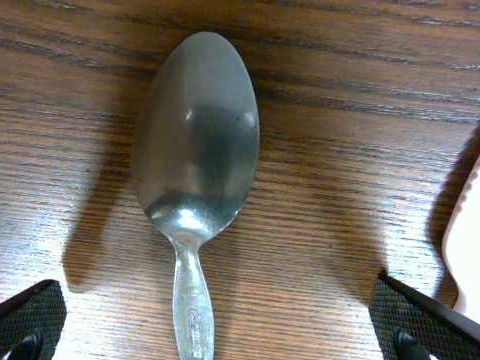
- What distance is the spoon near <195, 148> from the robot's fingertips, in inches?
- About 2.0 in.
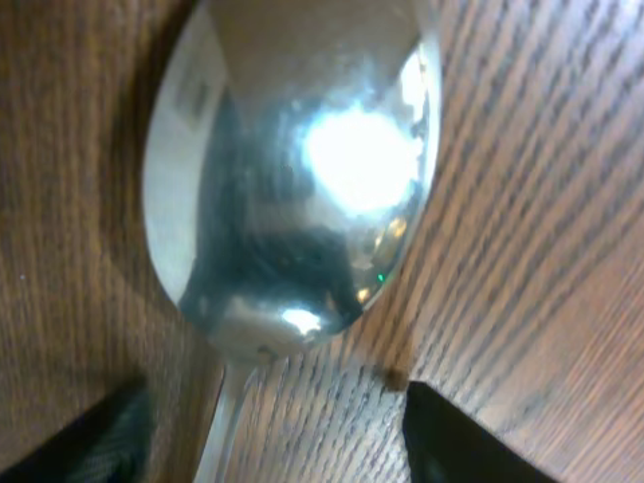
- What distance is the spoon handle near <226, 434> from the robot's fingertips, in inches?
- About 0.7 in.
